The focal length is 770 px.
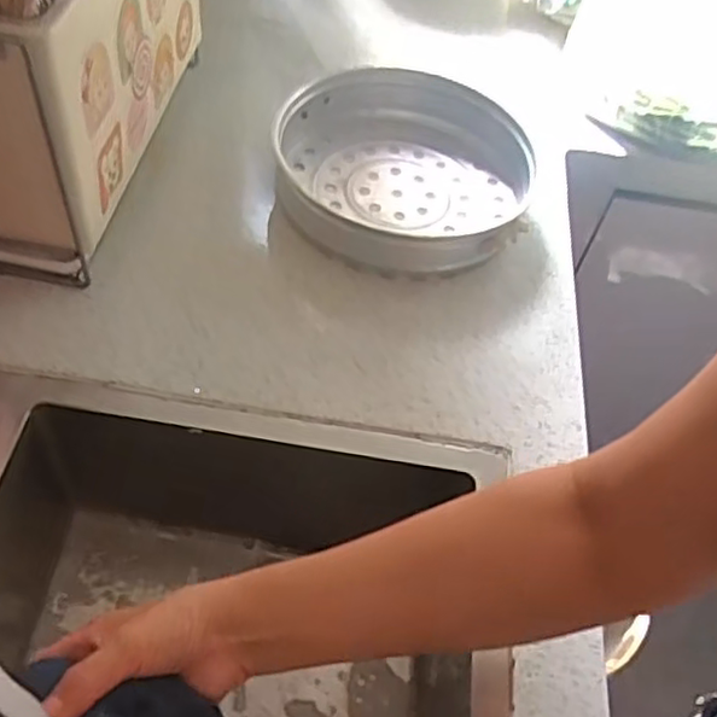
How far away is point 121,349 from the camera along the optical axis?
24.92 inches

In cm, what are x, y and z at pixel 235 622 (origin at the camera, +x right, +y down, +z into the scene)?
(-6.7, 14.4, 41.8)

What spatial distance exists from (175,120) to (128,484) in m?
0.386

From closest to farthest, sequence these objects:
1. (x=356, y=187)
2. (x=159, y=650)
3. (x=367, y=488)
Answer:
(x=159, y=650) → (x=367, y=488) → (x=356, y=187)

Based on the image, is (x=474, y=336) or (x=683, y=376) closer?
(x=474, y=336)

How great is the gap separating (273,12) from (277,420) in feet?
1.969

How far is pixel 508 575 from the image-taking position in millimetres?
401

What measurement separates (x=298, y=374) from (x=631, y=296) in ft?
5.070

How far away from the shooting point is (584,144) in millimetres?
1078

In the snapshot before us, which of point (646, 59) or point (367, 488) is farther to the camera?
point (646, 59)

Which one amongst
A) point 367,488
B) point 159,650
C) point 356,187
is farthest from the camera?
point 356,187

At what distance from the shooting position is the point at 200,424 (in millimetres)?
600

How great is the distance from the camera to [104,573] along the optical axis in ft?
2.349

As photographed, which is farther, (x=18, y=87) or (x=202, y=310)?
(x=202, y=310)

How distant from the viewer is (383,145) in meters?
0.828

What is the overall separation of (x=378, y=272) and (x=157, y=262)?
207mm

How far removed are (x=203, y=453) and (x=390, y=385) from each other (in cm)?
16.4

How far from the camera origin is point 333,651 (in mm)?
418

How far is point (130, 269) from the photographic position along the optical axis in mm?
698

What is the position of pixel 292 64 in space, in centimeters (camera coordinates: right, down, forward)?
(-8.1, -35.9, 93.7)

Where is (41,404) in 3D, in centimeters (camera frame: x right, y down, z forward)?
(-25.1, 3.7, 59.8)

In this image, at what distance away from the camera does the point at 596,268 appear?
1.915 metres

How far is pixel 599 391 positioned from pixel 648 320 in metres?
0.222
